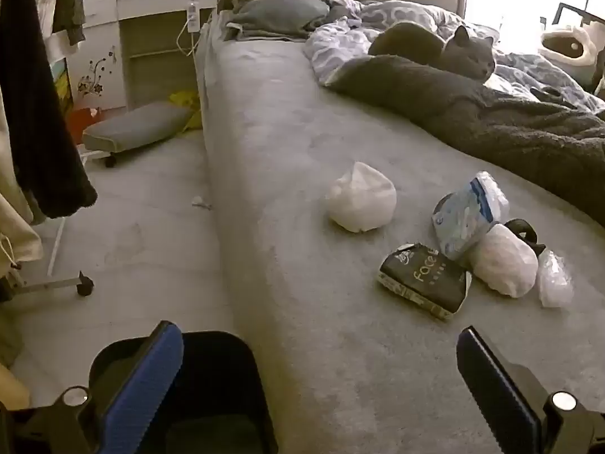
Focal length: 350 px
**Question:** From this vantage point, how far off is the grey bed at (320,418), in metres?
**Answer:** Approx. 0.216 m

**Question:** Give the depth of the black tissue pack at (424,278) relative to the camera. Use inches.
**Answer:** Approx. 10.4 in

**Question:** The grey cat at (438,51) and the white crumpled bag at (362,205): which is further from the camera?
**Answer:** The grey cat

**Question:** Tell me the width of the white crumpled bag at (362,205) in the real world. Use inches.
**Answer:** Approx. 2.6 in

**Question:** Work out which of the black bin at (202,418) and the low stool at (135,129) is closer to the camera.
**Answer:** The black bin

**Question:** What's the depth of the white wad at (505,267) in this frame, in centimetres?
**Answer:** Approx. 26.6 cm

